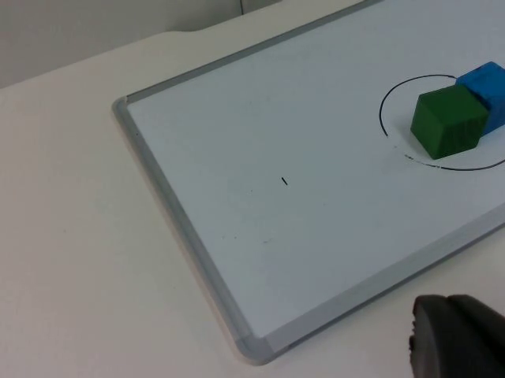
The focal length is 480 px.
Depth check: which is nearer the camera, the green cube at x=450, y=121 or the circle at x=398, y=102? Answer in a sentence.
Between the green cube at x=450, y=121 and the circle at x=398, y=102, the lens is nearest to the green cube.

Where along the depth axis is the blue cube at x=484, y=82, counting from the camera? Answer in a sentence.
The depth at the blue cube at x=484, y=82 is 20 in.

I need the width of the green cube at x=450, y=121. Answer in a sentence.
The breadth of the green cube at x=450, y=121 is about 3 in.

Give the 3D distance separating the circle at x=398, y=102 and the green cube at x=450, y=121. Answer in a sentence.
The direct distance between the circle at x=398, y=102 and the green cube at x=450, y=121 works out to 4 in.

